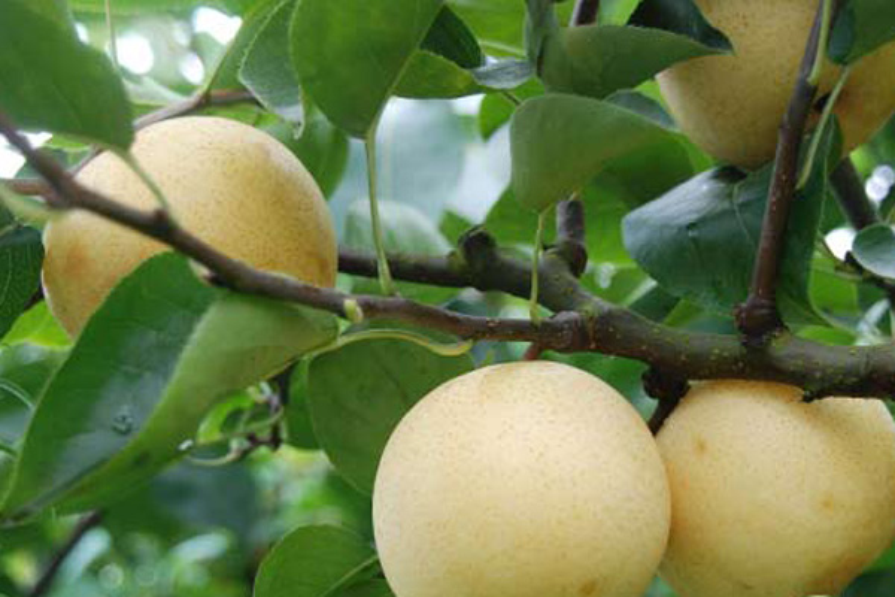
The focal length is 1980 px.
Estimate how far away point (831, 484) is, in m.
0.532
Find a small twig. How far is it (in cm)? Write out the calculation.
Position in the image: (572, 235)
Endpoints: (569, 199), (576, 276)
Apparent size = sqrt((576 - 569)^2 + (276 - 199)^2) = 77 px
Actual size ≈ 2.4 cm
Depth = focal length * actual size / apparent size = 1980 * 2.4 / 77 = 61.7 cm
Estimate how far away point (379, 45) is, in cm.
52.8
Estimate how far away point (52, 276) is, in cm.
55.0
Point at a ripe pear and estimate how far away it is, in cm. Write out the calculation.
Position in the image: (202, 200)
Endpoints: (46, 245), (315, 182)
Apparent size = sqrt((315 - 46)^2 + (245 - 182)^2) = 276 px
Actual size ≈ 7.6 cm
Depth = focal length * actual size / apparent size = 1980 * 7.6 / 276 = 54.5 cm
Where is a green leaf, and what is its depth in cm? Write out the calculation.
Position in the image: (722, 241)
Endpoints: (624, 224), (812, 255)
Apparent size = sqrt((812 - 624)^2 + (255 - 224)^2) = 191 px
Actual size ≈ 5.5 cm
Depth = focal length * actual size / apparent size = 1980 * 5.5 / 191 = 57.0 cm
